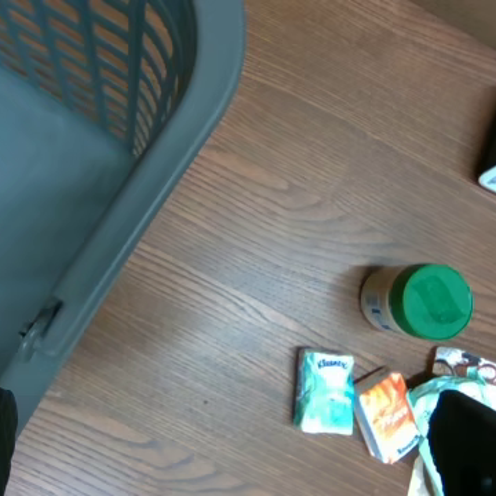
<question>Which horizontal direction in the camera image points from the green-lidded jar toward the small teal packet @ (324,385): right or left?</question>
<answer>left</answer>
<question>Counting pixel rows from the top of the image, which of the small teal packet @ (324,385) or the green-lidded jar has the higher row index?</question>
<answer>the small teal packet</answer>
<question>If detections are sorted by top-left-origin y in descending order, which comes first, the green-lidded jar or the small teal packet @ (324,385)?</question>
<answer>the small teal packet</answer>
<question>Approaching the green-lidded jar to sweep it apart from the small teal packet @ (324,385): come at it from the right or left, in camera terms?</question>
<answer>left</answer>
